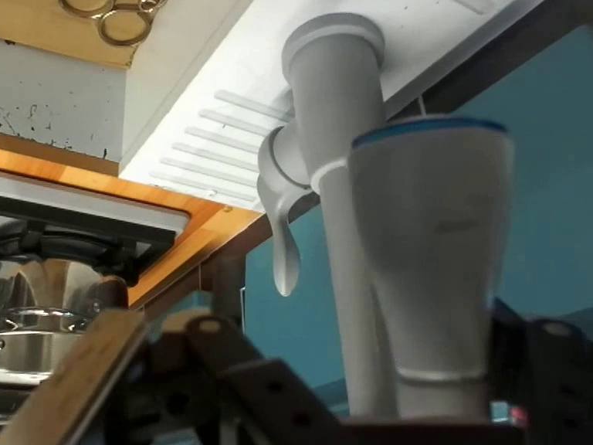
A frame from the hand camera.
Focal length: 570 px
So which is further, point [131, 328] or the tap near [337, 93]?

The tap near [337, 93]

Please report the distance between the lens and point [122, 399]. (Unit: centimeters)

About 10.3 cm

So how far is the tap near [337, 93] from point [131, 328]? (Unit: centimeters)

About 17.5 cm

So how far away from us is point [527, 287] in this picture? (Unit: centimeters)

About 20.6 cm

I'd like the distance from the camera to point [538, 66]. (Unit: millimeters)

About 229 mm

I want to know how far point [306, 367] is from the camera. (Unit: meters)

About 0.293 m

